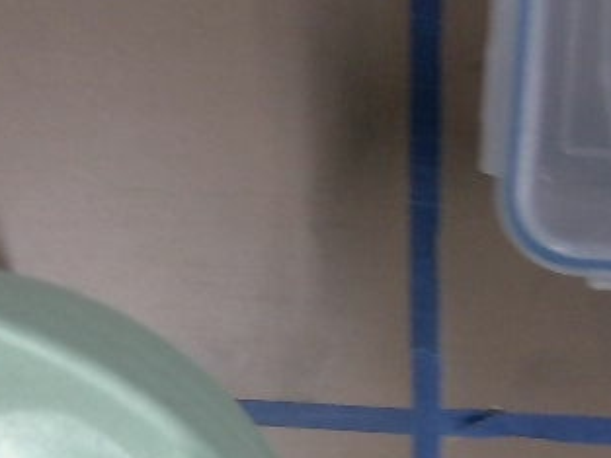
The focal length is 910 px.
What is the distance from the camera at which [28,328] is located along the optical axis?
4.81 inches

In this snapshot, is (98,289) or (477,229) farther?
(98,289)

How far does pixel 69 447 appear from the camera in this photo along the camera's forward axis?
0.18 meters

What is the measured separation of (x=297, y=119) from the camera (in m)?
0.30

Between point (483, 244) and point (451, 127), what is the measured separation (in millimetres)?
39

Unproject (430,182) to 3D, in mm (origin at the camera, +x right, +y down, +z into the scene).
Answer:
(40, -15, 298)

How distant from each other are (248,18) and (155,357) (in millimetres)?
179

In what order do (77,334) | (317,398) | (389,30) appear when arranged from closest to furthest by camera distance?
(77,334) < (389,30) < (317,398)

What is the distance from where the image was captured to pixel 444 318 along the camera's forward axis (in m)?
0.31

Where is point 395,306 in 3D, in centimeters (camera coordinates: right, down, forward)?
(3.0, 2.7, 30.8)

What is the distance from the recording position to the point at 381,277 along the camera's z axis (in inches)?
12.09

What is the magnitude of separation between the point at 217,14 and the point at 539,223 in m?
0.13

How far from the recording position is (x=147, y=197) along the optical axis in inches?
12.41

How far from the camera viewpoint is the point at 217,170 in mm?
309

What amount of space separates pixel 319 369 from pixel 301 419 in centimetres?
2.1

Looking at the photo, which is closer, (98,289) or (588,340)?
(588,340)

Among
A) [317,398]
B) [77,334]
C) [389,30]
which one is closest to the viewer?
[77,334]

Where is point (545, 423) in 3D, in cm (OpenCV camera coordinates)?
(8.1, 6.6, 30.7)

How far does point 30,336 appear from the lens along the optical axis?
121 millimetres

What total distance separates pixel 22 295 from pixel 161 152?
17.7 cm

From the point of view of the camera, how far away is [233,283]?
0.32 meters
